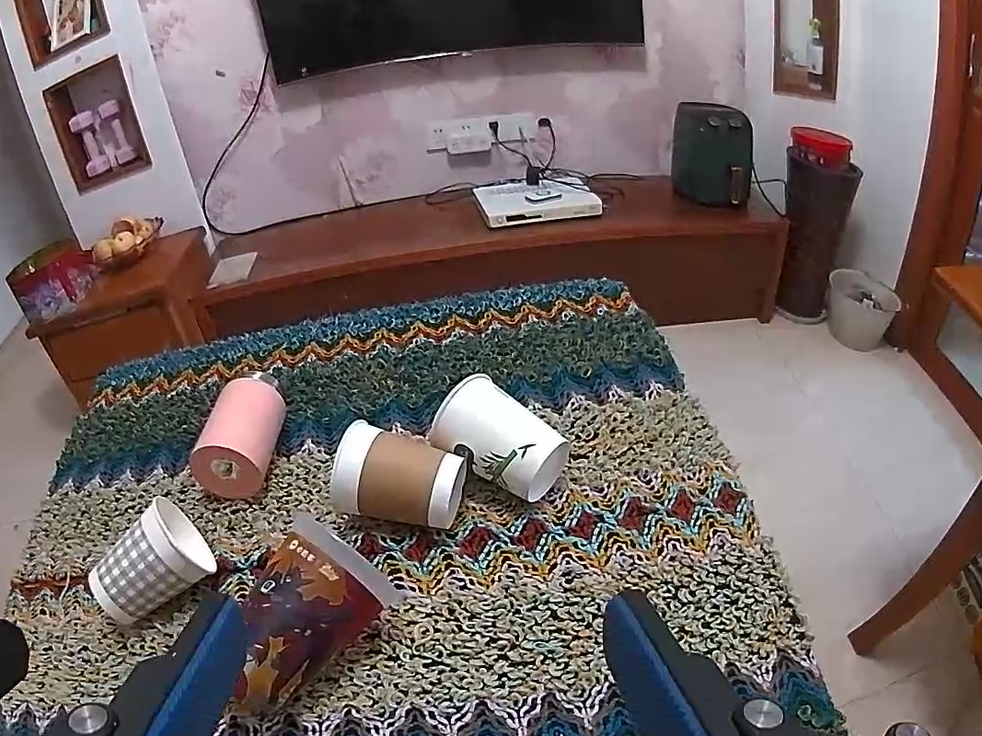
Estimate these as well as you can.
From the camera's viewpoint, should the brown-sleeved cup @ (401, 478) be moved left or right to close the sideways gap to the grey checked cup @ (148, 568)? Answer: Left
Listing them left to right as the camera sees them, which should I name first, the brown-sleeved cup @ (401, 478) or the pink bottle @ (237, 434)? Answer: The pink bottle
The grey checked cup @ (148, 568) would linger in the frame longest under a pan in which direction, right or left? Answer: Left
